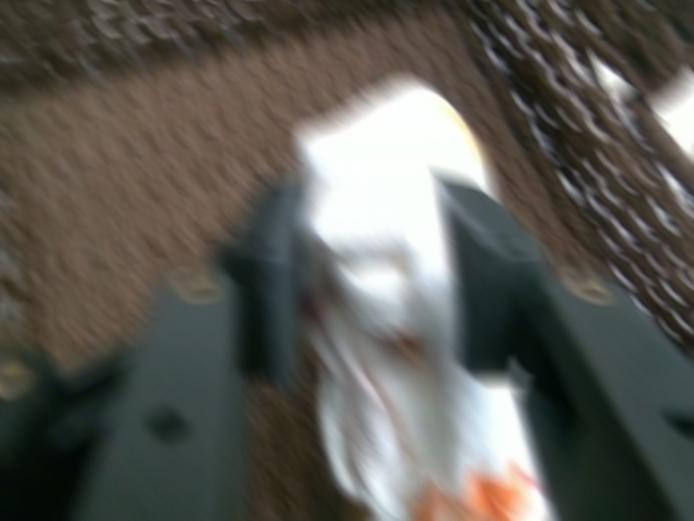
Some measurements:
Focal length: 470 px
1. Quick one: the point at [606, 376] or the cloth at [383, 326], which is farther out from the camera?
The cloth at [383, 326].
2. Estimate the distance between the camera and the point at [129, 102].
222 mm.
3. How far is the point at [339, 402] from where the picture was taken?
107 mm.
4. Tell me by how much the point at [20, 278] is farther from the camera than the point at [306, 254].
82 mm.
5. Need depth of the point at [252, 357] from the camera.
87 mm.
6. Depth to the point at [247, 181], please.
215 mm.
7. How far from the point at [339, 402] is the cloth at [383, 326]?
24 mm.
